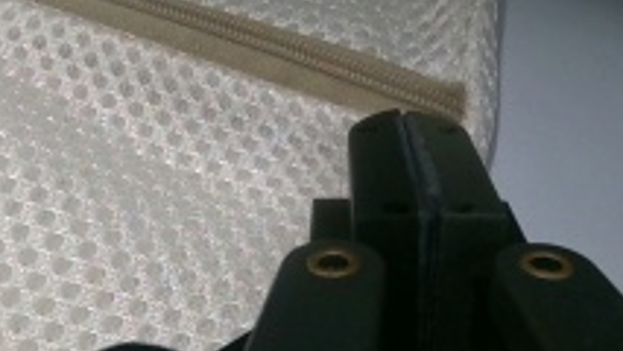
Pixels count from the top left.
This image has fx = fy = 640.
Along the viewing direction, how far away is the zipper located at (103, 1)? about 0.124 m
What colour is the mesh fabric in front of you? The mesh fabric is white.
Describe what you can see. A white mesh fabric item with a beige zipper lies on a pale bluish-grey surface, with my dark gripper fingers in the foreground.
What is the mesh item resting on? It is resting on a plain, pale bluish-grey surface.
